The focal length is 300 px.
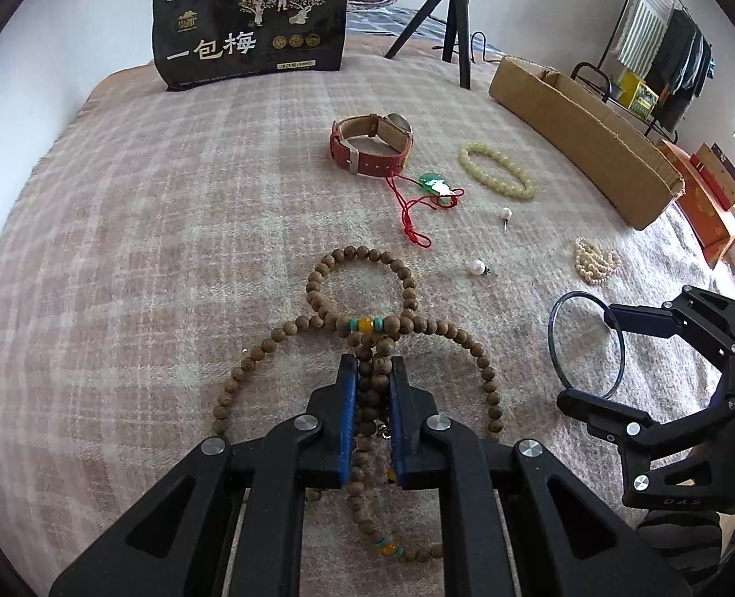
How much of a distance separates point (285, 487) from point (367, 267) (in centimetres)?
11.6

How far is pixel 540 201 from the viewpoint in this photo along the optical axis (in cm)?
20.1

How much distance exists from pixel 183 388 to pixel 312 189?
133mm

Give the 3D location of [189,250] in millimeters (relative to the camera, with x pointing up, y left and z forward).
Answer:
(26, 98, 144)

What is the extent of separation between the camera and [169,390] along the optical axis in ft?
0.362

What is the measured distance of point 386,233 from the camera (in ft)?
0.540

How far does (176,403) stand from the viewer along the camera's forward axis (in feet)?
0.356

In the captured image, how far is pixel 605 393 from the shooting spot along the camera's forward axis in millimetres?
133

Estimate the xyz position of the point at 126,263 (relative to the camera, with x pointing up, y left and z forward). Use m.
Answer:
(0.019, 0.142, 0.134)

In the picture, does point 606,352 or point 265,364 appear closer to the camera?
point 265,364

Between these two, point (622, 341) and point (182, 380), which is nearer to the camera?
point (182, 380)

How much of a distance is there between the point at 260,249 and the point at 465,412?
0.424ft

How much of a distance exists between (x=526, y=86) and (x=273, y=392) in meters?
0.370

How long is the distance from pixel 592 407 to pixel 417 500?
9.3cm

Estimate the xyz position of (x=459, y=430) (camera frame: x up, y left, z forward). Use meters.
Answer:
(-0.036, -0.025, 0.073)

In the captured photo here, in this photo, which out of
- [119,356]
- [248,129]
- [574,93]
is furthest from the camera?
[574,93]

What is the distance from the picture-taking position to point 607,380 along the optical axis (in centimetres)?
13.7

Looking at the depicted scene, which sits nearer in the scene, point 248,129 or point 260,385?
point 260,385

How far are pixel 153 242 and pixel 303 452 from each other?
0.151 metres

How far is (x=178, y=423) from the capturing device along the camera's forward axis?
105mm

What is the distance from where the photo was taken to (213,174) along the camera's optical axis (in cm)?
17.3

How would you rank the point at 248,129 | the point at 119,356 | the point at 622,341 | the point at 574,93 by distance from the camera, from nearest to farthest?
the point at 119,356
the point at 622,341
the point at 248,129
the point at 574,93

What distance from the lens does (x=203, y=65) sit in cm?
23.3
